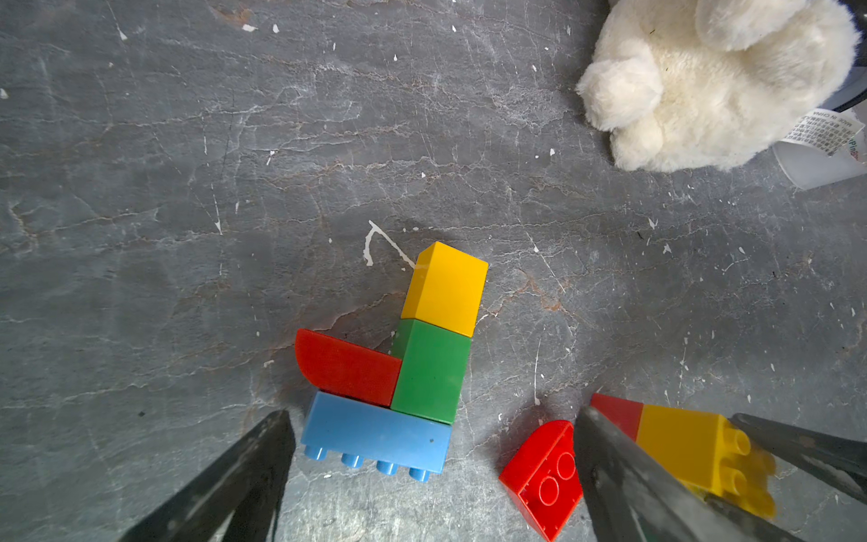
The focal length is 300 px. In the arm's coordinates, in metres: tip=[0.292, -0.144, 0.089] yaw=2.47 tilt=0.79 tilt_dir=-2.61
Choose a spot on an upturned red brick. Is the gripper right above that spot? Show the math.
Upturned red brick: at (542, 478)
Going straight down, the gripper lands at: (398, 404)
Gap right in the image ~ 0.084 m
Gap up in the image ~ -0.041 m
Image right, in the arm's axes = (cos(yaw), sin(yaw)) = (cos(2.47), sin(2.47)) = (-0.783, 0.622)
Image up, in the arm's axes = (-sin(yaw), cos(yaw)) = (-0.622, -0.783)
Move = gap right * image right + gap up * image up = 0.084 * (-0.783, 0.622) + (-0.041) * (-0.622, -0.783) = (-0.040, 0.084) m
Target = tip + move = (0.292, -0.144) + (-0.040, 0.084) = (0.252, -0.060) m
Distance to move = sqrt((-0.040)**2 + 0.084**2) = 0.093 m
Lined up (within 0.02 m)? 0.093 >= 0.02, so no
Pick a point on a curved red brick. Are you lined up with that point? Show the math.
Curved red brick: at (347, 368)
Going straight down, the gripper lands at: (398, 404)
Gap right in the image ~ -0.024 m
Gap up in the image ~ 0.016 m
Image right, in the arm's axes = (cos(yaw), sin(yaw)) = (cos(2.47), sin(2.47)) = (-0.783, 0.622)
Image up, in the arm's axes = (-sin(yaw), cos(yaw)) = (-0.622, -0.783)
Move = gap right * image right + gap up * image up = -0.024 * (-0.783, 0.622) + 0.016 * (-0.622, -0.783) = (0.009, -0.027) m
Target = tip + move = (0.292, -0.144) + (0.009, -0.027) = (0.301, -0.171) m
Distance to move = sqrt(0.009**2 + (-0.027)**2) = 0.028 m
Lined up (within 0.02 m)? 0.028 >= 0.02, so no
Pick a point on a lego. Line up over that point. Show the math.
Lego: at (421, 357)
Going straight down, the gripper lands at: (398, 404)
Gap right in the image ~ 0.010 m
Gap up in the image ~ 0.019 m
Image right, in the arm's axes = (cos(yaw), sin(yaw)) = (cos(2.47), sin(2.47)) = (-0.783, 0.622)
Image up, in the arm's axes = (-sin(yaw), cos(yaw)) = (-0.622, -0.783)
Move = gap right * image right + gap up * image up = 0.010 * (-0.783, 0.622) + 0.019 * (-0.622, -0.783) = (-0.020, -0.009) m
Target = tip + move = (0.292, -0.144) + (-0.020, -0.009) = (0.272, -0.153) m
Distance to move = sqrt((-0.020)**2 + (-0.009)**2) = 0.022 m
Lined up to begin with (within 0.02 m)? 0.022 >= 0.02, so no
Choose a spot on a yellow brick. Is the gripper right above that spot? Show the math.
Yellow brick: at (445, 289)
Going straight down, the gripper lands at: (398, 404)
Gap right in the image ~ 0.022 m
Gap up in the image ~ 0.049 m
Image right, in the arm's axes = (cos(yaw), sin(yaw)) = (cos(2.47), sin(2.47)) = (-0.783, 0.622)
Image up, in the arm's axes = (-sin(yaw), cos(yaw)) = (-0.622, -0.783)
Move = gap right * image right + gap up * image up = 0.022 * (-0.783, 0.622) + 0.049 * (-0.622, -0.783) = (-0.048, -0.025) m
Target = tip + move = (0.292, -0.144) + (-0.048, -0.025) = (0.244, -0.169) m
Distance to move = sqrt((-0.048)**2 + (-0.025)**2) = 0.054 m
Lined up (within 0.02 m)? 0.054 >= 0.02, so no
